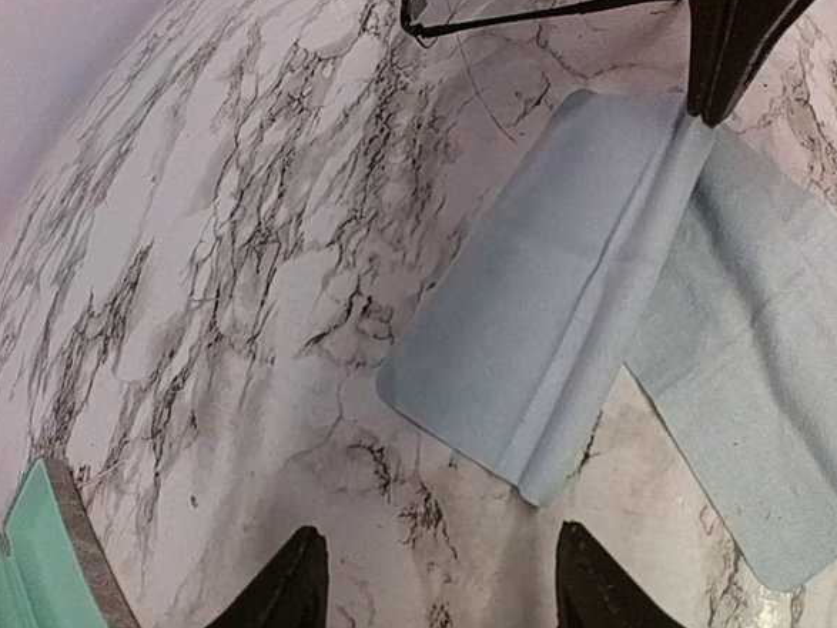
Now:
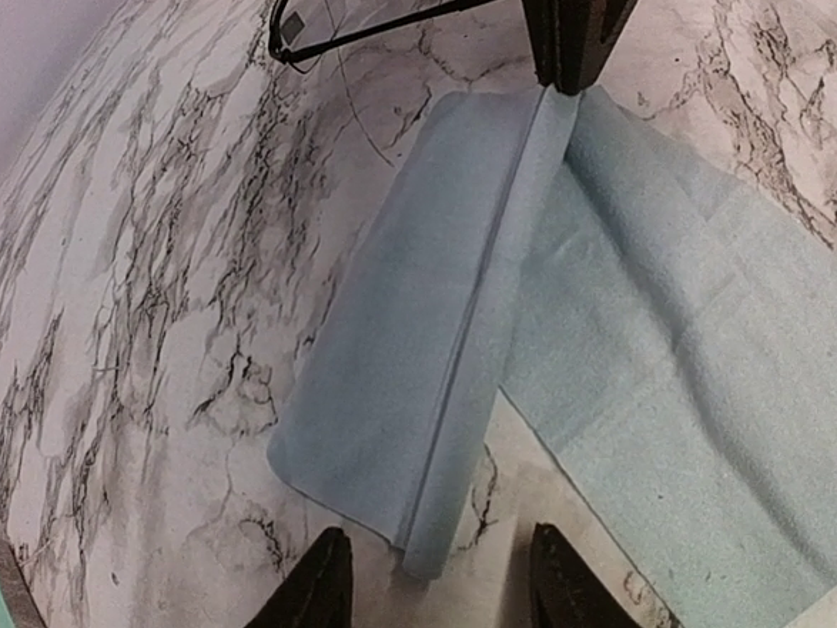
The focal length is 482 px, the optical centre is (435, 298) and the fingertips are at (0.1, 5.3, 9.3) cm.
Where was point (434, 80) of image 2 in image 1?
[552, 72]
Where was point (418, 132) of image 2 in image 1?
[546, 118]
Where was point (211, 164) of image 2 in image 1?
[327, 120]
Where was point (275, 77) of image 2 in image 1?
[392, 48]
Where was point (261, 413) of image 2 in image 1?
[380, 347]
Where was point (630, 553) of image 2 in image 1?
[708, 489]
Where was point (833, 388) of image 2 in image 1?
out of view
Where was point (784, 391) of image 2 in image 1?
out of view
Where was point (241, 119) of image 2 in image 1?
[358, 82]
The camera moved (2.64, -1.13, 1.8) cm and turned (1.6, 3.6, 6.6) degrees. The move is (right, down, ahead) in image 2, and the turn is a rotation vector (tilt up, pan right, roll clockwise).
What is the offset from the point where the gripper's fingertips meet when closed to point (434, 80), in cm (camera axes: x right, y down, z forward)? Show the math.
Same point in image 1: (552, 72)
Lens distortion: too large to triangulate
Depth by eye ≈ 16.6 cm
Right of the camera ≈ 0.0 cm
Down from the camera ≈ -8.0 cm
From the fingertips = (right, down, depth) − fingertips = (0.0, -8.0, 16.6) − (0.1, 5.3, 9.3) = (-0.1, -13.3, 7.3) cm
Between the fingers? no
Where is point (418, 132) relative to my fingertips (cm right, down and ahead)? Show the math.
Same point in image 1: (546, 118)
Lens distortion: too large to triangulate
Depth by eye ≈ 15.7 cm
Right of the camera ≈ -0.6 cm
Down from the camera ≈ -5.6 cm
From the fingertips = (right, down, depth) − fingertips = (-0.6, -5.6, 15.7) − (0.1, 5.3, 9.3) = (-0.7, -10.9, 6.4) cm
Between the fingers? no
